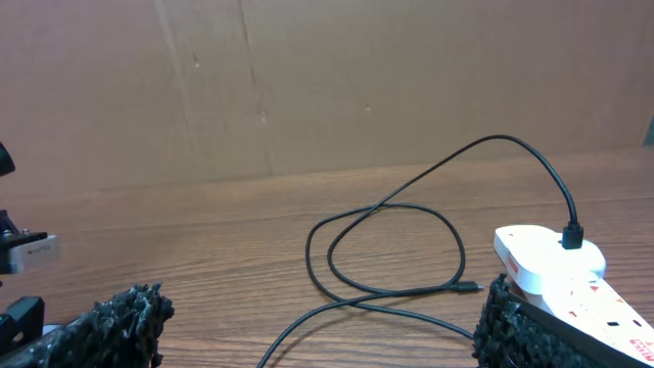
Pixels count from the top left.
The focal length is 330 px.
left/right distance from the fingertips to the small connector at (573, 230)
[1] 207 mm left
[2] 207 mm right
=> [2]
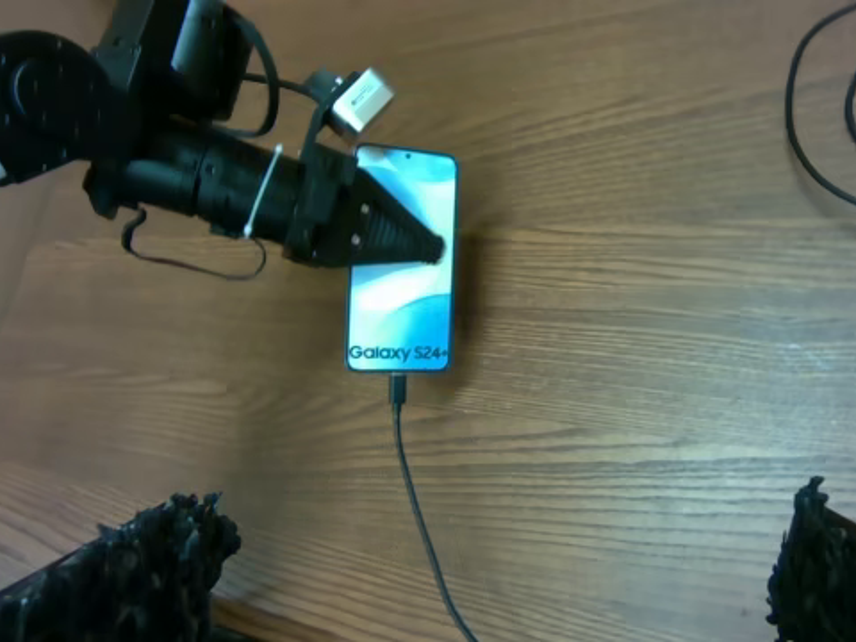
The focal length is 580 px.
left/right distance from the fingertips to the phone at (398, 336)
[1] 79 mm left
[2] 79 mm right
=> [1]
